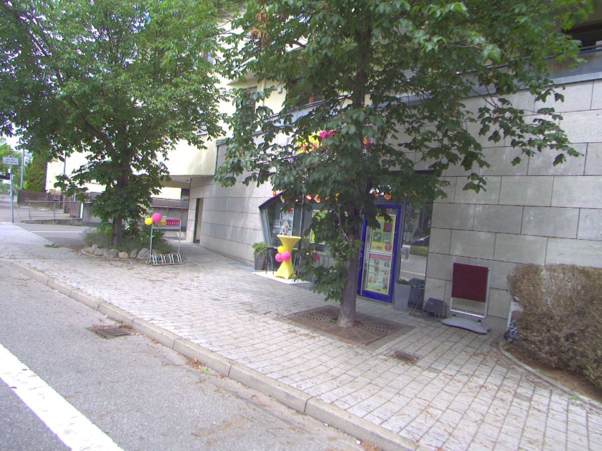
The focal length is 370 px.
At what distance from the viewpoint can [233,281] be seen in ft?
29.8

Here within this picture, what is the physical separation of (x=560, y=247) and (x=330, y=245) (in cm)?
402

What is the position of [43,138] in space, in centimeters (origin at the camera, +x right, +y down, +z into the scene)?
(-679, -220, 972)

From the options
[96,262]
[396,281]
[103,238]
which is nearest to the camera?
[396,281]

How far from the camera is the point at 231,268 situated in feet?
35.9

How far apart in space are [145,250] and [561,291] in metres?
9.90

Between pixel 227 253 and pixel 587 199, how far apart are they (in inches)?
409

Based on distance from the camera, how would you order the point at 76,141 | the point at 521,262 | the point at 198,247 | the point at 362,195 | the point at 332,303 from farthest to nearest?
the point at 198,247 → the point at 76,141 → the point at 332,303 → the point at 521,262 → the point at 362,195

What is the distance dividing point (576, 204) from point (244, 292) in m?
6.29

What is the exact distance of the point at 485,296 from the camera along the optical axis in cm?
672

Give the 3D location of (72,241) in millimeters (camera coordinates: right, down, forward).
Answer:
(-8442, 553, 13525)

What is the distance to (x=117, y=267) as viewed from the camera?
9.41 m

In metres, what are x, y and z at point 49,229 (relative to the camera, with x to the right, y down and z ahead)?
(-11.21, 0.16, 16.34)

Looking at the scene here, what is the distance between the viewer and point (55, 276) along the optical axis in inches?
287

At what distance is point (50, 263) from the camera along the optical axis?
28.7 ft

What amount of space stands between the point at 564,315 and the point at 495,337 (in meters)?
1.87

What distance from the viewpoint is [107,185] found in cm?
1192

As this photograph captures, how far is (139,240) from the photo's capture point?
12.7 metres

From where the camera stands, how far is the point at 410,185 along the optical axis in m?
5.42

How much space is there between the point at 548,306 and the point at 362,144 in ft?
11.4

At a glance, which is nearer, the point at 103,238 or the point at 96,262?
the point at 96,262

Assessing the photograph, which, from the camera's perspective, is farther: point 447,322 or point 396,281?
point 396,281

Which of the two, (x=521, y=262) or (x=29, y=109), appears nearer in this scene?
(x=521, y=262)
